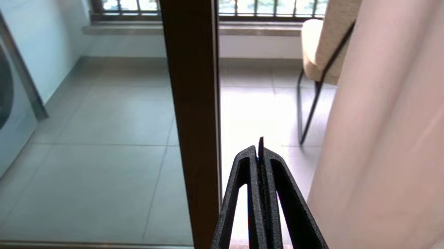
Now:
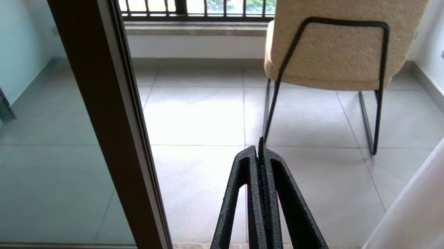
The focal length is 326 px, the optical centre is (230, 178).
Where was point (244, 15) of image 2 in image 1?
[274, 14]
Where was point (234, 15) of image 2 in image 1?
[264, 14]
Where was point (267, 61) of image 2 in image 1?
[307, 62]
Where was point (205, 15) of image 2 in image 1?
[235, 14]
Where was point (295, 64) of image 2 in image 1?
[339, 65]
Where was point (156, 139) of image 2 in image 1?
hidden
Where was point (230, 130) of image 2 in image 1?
[265, 130]
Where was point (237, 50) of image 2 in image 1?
[266, 50]
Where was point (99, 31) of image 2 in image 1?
[207, 33]
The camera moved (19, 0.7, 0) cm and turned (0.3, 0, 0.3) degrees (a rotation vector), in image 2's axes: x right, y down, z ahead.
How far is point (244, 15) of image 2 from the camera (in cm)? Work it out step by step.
In image 1: (274, 14)
Lens distortion: small
Corrected for the turn = (274, 14) rotated by (-0.3, 0, -0.3) degrees = (273, 16)
Shift in x = 273 - 244 = 29 px
Pixels from centre = 273 - 230 = 43 px
Depth = (focal length · move right - pixels from centre · move ahead) / shift = (326 · 19 - 43 · 0) / 29 = (6194 - 0) / 29 = 6194 / 29 = 213.6 cm
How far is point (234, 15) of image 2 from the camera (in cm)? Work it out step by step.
In image 1: (264, 14)
Lens distortion: small
Corrected for the turn = (264, 14) rotated by (-0.3, 0, -0.3) degrees = (263, 16)
Shift in x = 263 - 234 = 29 px
Pixels from centre = 263 - 230 = 33 px
Depth = (focal length · move right - pixels from centre · move ahead) / shift = (326 · 19 - 33 · 0) / 29 = (6194 - 0) / 29 = 6194 / 29 = 213.6 cm
